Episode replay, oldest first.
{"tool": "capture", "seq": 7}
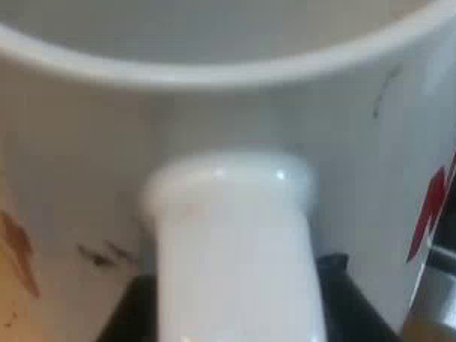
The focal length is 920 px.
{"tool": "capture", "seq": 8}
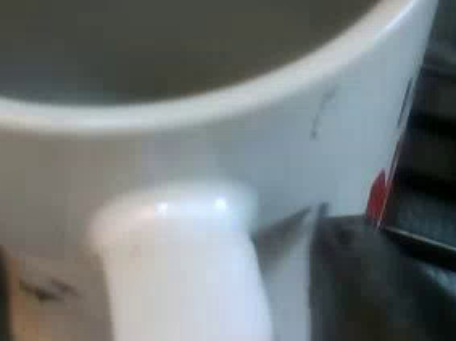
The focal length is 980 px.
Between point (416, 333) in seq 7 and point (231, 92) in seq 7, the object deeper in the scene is point (416, 333) in seq 7.
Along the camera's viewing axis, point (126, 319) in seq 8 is 94 mm out.
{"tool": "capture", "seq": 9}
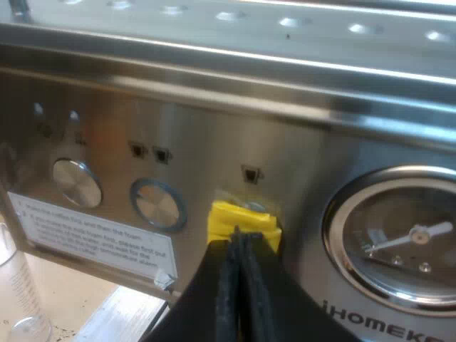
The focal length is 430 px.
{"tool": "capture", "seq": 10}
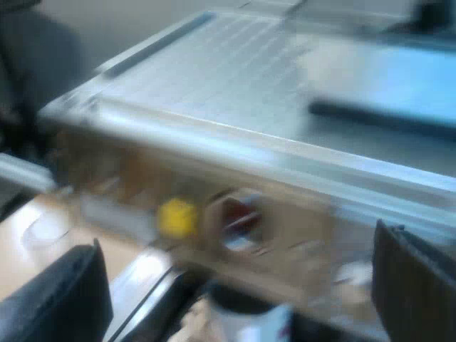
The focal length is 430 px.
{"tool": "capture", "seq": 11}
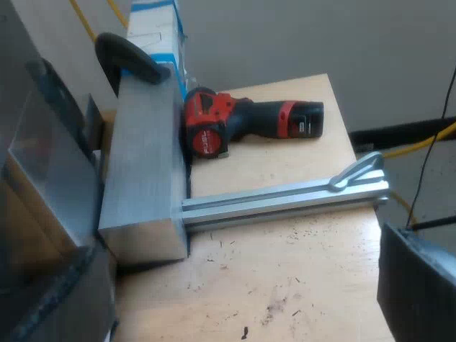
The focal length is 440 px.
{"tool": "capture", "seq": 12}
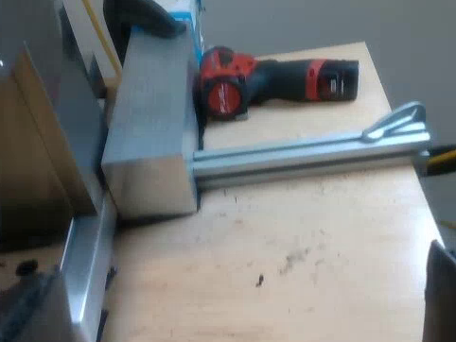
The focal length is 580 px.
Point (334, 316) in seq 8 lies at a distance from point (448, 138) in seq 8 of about 108 mm.
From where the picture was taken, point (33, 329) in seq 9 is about 402 mm away.
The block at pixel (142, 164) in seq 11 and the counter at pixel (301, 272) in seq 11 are 215 mm apart.
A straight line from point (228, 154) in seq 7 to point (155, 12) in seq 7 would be 83 mm long.
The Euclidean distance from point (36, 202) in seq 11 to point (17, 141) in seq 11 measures 53 mm.
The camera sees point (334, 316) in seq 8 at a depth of 117 mm.
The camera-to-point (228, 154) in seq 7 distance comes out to 102 mm.
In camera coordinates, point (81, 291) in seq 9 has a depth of 450 mm.
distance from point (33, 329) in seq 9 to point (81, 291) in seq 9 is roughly 60 mm
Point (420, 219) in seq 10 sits 197 mm from the camera.
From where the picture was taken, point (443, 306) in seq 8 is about 101 mm away.
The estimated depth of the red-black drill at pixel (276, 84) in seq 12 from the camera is 700 mm.
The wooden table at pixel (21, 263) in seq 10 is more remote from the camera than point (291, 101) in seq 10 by 346 mm.
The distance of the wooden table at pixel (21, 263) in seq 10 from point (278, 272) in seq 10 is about 491 mm.
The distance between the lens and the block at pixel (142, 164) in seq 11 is 508 mm.
